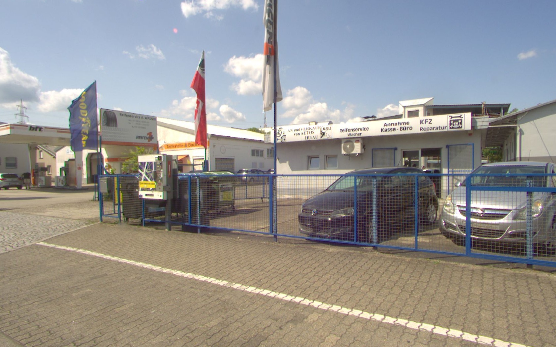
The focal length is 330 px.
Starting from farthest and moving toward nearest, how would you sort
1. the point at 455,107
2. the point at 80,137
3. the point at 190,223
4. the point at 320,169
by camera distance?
the point at 455,107 > the point at 80,137 > the point at 320,169 > the point at 190,223

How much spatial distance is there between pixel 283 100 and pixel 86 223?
22.5 ft

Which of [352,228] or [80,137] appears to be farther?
[80,137]

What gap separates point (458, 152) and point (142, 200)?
38.0ft

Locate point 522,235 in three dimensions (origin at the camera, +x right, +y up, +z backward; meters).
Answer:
(3.69, -0.90, -4.82)

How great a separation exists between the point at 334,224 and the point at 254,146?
30.7 metres

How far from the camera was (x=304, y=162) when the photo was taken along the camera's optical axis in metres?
16.5

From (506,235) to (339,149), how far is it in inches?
425

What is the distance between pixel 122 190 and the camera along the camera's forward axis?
33.5ft

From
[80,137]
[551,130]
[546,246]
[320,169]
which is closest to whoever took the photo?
[546,246]

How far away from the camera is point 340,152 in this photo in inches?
609

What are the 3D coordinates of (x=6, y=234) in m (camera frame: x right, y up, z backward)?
(-6.42, -1.39, -7.88)

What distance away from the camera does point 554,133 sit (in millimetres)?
25932

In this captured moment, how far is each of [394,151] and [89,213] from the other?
40.3 ft

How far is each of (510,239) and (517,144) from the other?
33.6 meters

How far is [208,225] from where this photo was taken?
316 inches

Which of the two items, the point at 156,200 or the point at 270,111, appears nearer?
the point at 270,111

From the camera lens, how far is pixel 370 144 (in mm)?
14691

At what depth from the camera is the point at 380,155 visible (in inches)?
569

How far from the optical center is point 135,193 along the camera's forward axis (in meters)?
8.68

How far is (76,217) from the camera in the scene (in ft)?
34.5

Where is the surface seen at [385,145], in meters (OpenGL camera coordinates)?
(4.76, 1.19, -14.29)

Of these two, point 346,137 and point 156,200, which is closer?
point 156,200
